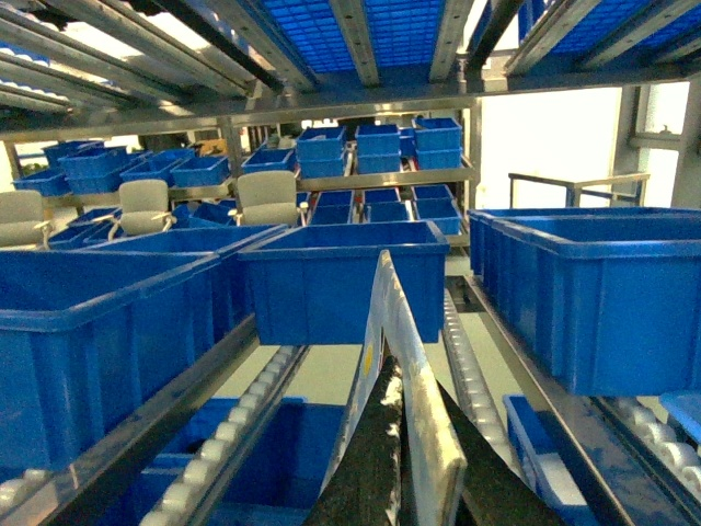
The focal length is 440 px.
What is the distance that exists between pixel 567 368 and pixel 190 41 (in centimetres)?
79.5

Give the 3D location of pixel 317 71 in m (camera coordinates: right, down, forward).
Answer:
(-0.097, -0.440, 0.958)

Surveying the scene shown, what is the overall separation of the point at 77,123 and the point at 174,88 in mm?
321

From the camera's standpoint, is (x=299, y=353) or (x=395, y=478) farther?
(x=299, y=353)

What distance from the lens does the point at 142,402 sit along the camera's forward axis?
1.699 ft

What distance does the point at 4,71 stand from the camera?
0.761m

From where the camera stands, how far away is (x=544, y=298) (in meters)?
0.539

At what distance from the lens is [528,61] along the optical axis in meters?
0.860

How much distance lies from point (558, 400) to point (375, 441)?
1.542 feet

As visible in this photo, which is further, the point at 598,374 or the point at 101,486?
the point at 598,374

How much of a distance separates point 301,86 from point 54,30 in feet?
1.465

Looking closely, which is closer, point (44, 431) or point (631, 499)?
point (631, 499)

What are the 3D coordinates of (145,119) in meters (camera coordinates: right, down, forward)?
(-0.532, -0.378, 1.078)

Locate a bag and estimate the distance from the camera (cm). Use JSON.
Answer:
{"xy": [425, 422], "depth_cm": 7.6}

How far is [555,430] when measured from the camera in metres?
0.451

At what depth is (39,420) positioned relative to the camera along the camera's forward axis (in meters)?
0.405

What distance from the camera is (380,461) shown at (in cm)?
6.8

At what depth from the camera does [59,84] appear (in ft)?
2.849
